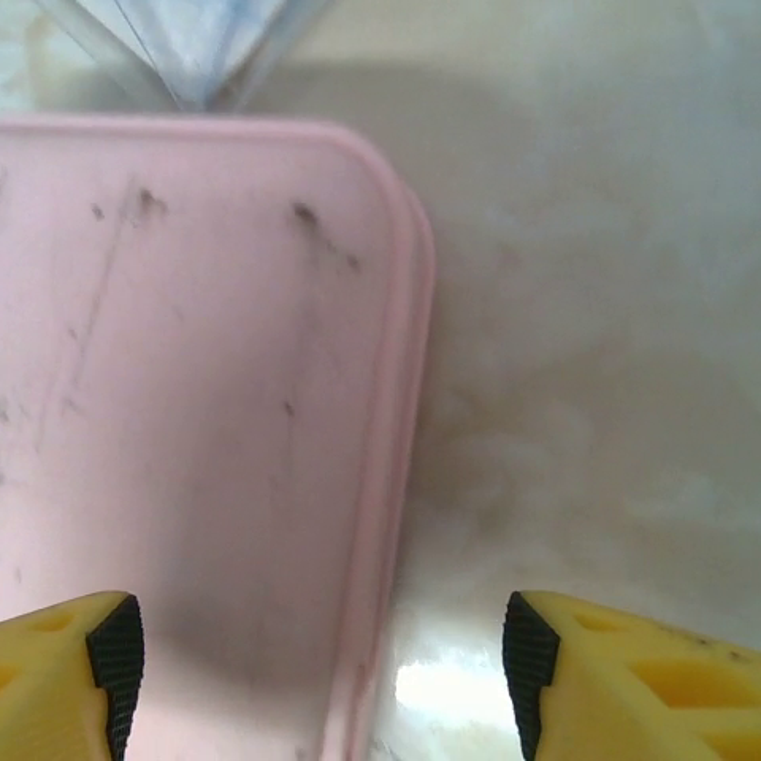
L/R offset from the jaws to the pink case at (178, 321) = 0.02 m to the left
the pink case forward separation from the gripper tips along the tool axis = 0.02 m
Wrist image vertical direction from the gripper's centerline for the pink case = Up
